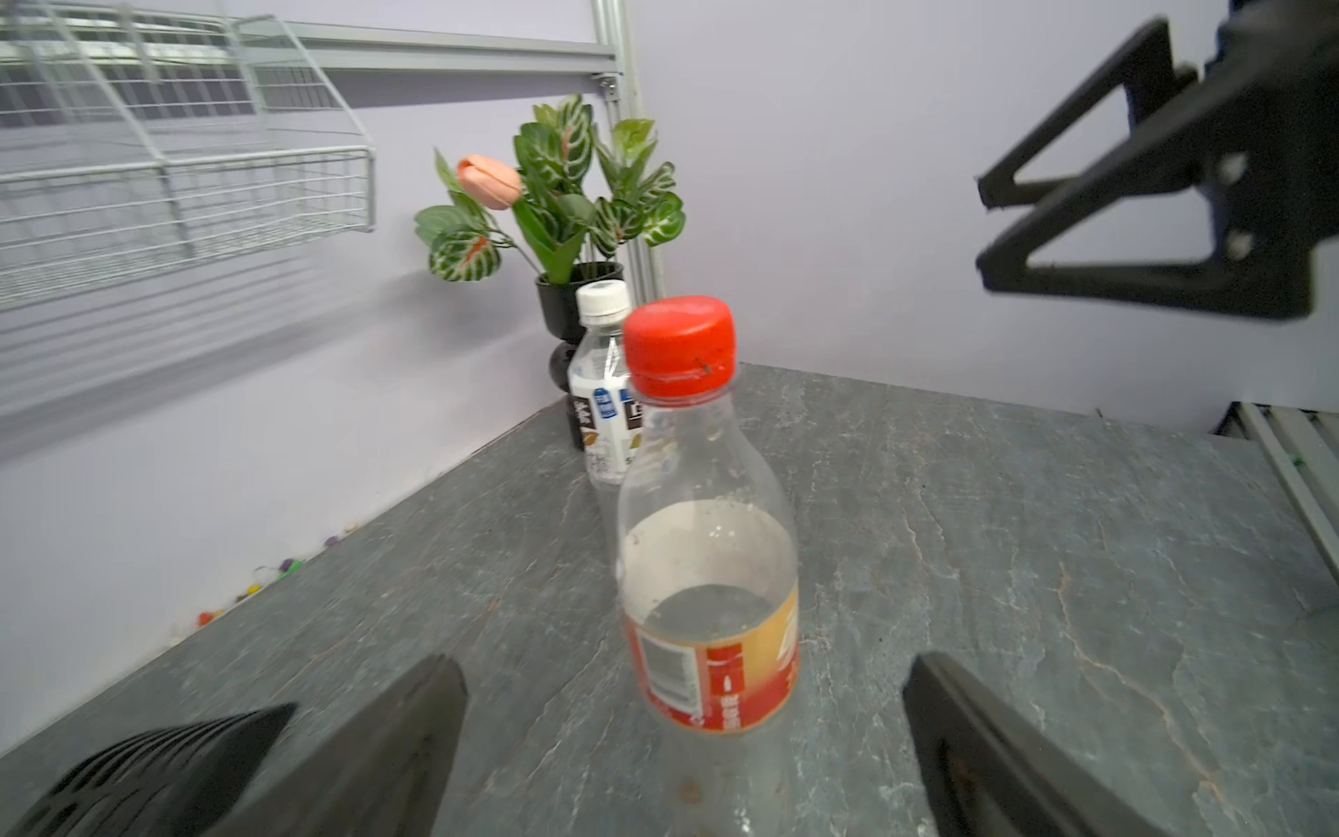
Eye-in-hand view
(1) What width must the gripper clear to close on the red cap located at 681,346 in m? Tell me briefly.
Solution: Just about 0.028 m.
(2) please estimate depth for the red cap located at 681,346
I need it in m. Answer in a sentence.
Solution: The red cap located at 681,346 sits about 0.114 m away.
